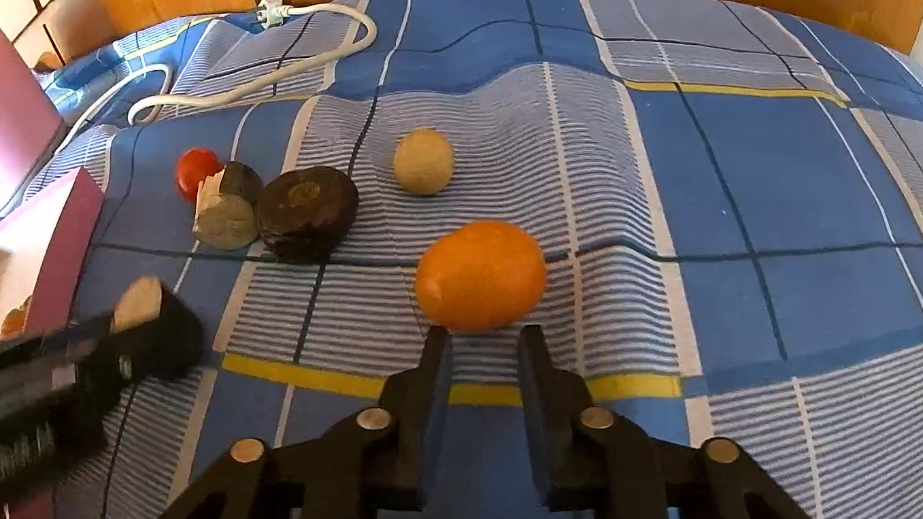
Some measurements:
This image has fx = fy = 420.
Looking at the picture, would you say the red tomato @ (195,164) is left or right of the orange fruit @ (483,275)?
left
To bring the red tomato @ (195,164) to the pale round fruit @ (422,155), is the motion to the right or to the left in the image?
right
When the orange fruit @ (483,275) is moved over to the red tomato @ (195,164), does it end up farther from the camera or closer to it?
farther
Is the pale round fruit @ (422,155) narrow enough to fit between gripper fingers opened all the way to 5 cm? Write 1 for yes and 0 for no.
1
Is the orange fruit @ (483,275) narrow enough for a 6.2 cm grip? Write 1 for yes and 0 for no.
1
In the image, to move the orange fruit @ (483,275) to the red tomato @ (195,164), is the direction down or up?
up
